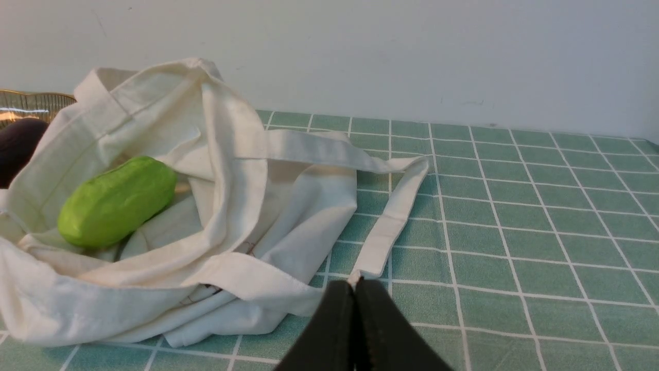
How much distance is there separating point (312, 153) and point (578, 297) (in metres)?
0.232

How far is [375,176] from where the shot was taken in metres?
0.467

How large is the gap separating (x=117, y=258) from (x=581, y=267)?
36.1 centimetres

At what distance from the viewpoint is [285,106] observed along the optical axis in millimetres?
579

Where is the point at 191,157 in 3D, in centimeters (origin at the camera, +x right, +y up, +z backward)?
(-10.8, 2.5, -36.5)

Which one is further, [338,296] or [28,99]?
[28,99]

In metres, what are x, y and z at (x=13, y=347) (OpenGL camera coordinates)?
(-0.192, -0.096, -0.283)

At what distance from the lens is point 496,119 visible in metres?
0.578

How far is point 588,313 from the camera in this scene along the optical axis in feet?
1.131

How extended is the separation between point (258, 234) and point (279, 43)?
0.907ft

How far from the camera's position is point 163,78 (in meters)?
0.350

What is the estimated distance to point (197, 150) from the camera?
36.4 cm

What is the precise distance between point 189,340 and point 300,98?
35.3 centimetres

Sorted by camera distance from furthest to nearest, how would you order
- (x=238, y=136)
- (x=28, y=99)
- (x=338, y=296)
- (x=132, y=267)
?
(x=28, y=99) → (x=238, y=136) → (x=132, y=267) → (x=338, y=296)

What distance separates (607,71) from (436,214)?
0.928ft

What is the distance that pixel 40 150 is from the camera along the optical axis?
1.056 ft

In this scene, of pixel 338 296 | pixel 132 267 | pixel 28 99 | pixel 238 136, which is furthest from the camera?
pixel 28 99

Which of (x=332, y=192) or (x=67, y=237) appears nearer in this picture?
(x=67, y=237)

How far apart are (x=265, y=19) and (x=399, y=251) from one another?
0.298 m

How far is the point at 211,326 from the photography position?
0.287 metres

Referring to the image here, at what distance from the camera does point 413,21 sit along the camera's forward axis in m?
0.502

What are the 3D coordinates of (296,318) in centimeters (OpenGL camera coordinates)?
(-2.2, -8.6, -31.3)

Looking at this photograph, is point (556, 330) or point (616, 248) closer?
point (556, 330)
